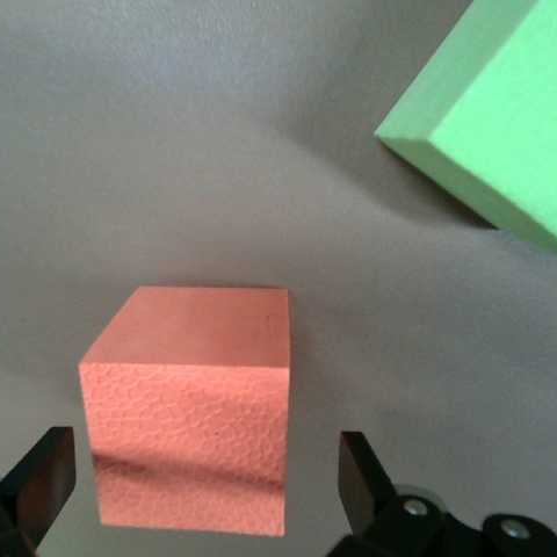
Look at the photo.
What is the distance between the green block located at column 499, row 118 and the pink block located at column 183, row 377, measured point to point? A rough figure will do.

10 centimeters

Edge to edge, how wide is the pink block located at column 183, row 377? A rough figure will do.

Approximately 6 centimeters.

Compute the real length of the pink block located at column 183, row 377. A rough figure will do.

Approximately 8 centimeters.

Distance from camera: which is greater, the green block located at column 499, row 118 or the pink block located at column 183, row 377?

That would be the pink block.

